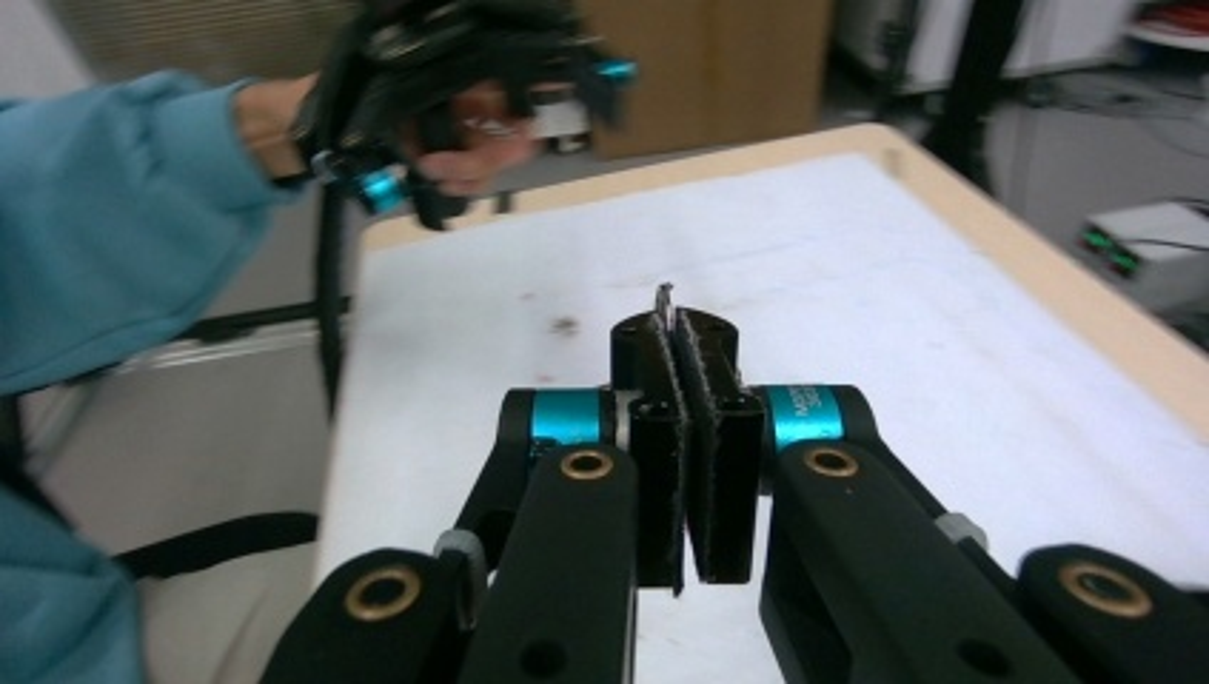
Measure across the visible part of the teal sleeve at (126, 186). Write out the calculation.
Physical size ≈ 14.6 cm
Edges: (107, 86), (156, 344)
Apparent size = √((156 − 107)² + (344 − 86)²) = 263 px
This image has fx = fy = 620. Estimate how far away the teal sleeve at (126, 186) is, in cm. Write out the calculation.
Depth = focal length × physical size ÷ apparent size = 620 × 14.6 ÷ 263 = 34.4 cm
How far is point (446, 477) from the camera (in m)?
0.390
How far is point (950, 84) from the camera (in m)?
1.305
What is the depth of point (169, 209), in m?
0.342
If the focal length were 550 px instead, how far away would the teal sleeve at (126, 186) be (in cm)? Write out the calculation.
Depth = focal length × physical size ÷ apparent size = 550 × 14.6 ÷ 263 = 30.5 cm
